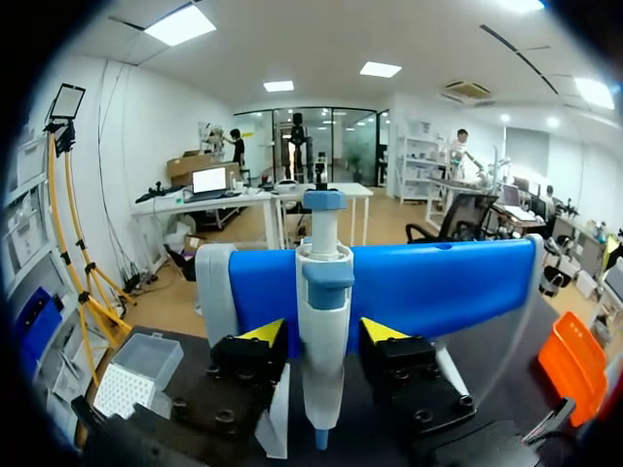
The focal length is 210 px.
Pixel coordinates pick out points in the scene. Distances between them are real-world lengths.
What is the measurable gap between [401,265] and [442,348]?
306 mm

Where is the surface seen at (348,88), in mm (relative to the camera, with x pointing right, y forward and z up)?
(611, 3617, 3461)

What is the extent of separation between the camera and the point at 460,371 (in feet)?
0.838

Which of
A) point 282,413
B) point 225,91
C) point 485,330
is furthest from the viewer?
point 225,91

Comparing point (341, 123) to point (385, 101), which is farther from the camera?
point (341, 123)

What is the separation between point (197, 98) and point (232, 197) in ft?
9.961

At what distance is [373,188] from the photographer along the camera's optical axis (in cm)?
536.0

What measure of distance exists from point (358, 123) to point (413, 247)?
5.777m

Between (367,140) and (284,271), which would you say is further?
(367,140)

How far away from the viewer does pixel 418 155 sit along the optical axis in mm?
3890

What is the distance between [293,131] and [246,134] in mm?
3170

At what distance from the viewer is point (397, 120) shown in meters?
3.665

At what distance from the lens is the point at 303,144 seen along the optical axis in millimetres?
2711

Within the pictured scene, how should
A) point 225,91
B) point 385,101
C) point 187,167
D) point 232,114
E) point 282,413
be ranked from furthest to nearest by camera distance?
point 232,114
point 385,101
point 225,91
point 187,167
point 282,413

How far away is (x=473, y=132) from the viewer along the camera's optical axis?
11.722 feet

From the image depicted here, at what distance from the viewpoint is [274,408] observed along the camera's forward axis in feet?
0.724

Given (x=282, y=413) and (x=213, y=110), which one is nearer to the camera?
(x=282, y=413)

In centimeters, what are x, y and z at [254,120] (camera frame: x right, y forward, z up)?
(-180.9, 466.2, 333.8)

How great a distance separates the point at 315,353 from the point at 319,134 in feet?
18.618

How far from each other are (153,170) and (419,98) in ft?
16.731

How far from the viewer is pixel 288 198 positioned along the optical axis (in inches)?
58.22

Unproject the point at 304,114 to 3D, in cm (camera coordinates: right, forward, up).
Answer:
(-45.6, 468.1, 341.2)

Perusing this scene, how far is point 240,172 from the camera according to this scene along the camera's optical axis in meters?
3.561
